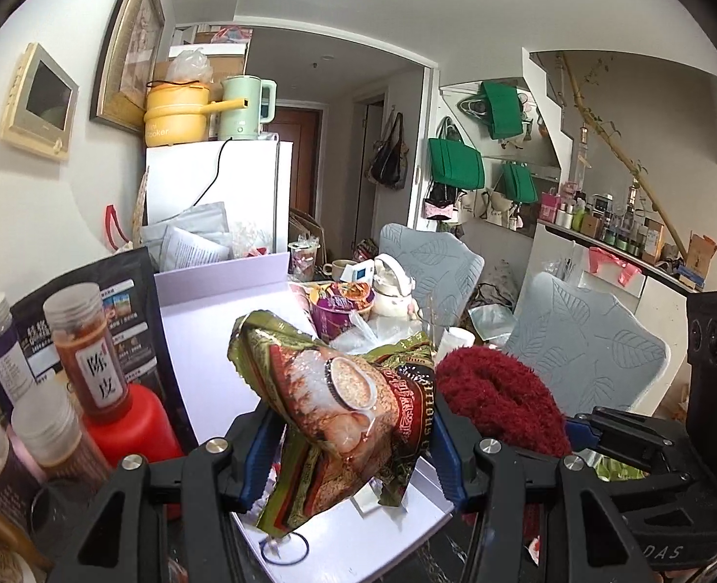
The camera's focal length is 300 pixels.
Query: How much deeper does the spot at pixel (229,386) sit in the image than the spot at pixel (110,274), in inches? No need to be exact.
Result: 4 in
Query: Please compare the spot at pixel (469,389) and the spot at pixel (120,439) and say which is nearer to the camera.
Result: the spot at pixel (469,389)
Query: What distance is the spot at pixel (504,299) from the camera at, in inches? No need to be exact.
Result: 76 in
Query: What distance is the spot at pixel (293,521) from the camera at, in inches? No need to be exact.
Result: 3 in
